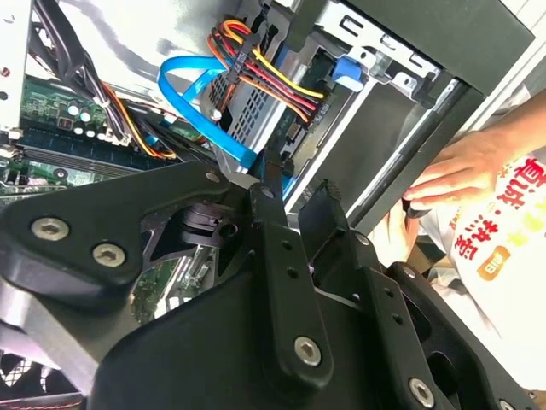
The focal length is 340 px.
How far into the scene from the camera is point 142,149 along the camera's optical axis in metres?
0.271

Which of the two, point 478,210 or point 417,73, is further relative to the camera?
point 478,210

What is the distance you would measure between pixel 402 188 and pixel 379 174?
0.020 metres

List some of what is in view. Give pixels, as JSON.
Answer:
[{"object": "flat blue disk wire", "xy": [193, 94]}]

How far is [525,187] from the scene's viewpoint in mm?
649

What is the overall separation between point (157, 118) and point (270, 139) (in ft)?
0.365

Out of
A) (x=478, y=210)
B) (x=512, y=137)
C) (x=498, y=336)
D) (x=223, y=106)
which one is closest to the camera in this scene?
(x=223, y=106)

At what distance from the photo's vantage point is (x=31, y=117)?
0.272 meters

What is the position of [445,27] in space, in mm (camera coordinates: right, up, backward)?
(83, 83, -159)

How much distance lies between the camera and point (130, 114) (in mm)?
248

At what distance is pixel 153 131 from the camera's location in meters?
0.259

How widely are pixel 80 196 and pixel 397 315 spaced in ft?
0.263

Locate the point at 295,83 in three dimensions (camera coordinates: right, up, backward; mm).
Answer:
(13, 64, -181)

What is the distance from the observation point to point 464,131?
47.4 centimetres

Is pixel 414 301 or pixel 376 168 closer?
pixel 414 301

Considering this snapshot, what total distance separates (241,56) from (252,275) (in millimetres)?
119

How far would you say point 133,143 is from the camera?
298 mm

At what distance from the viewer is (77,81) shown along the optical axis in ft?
0.694
